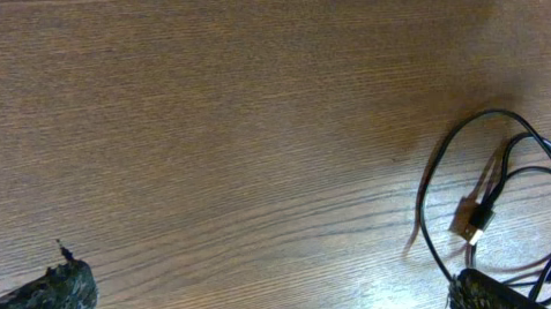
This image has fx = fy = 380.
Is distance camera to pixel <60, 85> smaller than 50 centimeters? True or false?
True
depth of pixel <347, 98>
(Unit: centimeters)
23.4
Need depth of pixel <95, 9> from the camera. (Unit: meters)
0.192
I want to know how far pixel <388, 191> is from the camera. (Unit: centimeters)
25.5
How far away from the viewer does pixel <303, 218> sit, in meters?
0.243
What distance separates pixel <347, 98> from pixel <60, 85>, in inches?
6.3
